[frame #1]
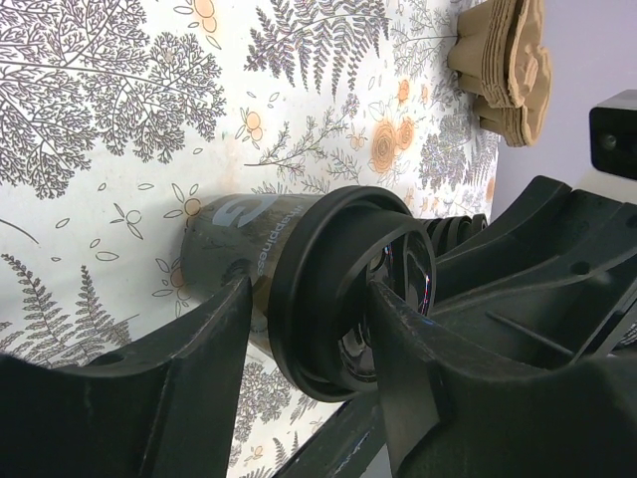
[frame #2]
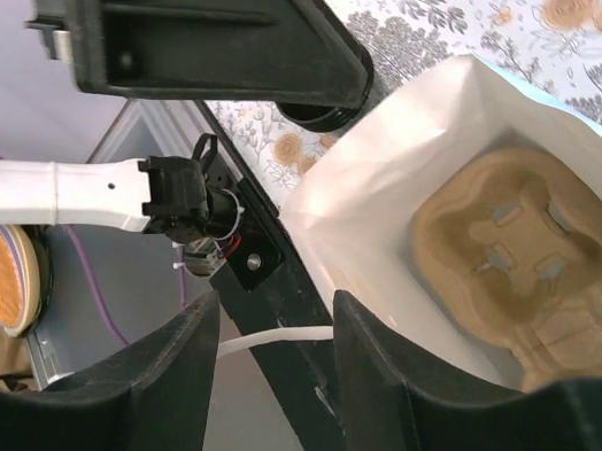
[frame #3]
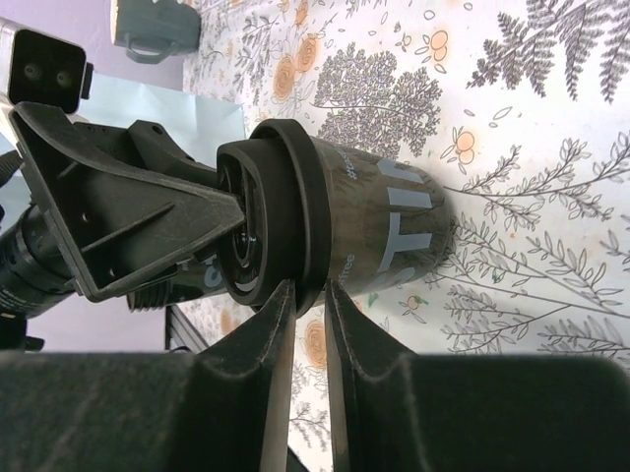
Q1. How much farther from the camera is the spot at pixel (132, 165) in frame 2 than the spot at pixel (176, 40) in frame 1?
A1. 0.271 meters

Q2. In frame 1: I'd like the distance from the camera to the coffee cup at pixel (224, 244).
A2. 0.174 meters

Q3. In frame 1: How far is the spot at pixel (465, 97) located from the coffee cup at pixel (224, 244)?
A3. 0.407 meters

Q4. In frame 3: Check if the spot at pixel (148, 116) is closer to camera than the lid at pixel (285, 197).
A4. no

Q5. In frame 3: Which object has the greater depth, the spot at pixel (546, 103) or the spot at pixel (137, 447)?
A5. the spot at pixel (546, 103)

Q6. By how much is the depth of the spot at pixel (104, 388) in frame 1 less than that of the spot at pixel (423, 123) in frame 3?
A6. 0.172 meters

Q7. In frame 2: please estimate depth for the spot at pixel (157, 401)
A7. 0.071 meters

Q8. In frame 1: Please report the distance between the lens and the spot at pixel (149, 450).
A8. 0.062 meters

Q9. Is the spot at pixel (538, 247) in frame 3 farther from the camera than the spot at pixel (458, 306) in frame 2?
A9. no

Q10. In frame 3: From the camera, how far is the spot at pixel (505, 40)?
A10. 0.176 meters

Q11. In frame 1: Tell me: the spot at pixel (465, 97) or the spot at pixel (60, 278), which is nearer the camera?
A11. the spot at pixel (60, 278)

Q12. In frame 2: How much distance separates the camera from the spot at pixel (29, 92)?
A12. 0.638 meters

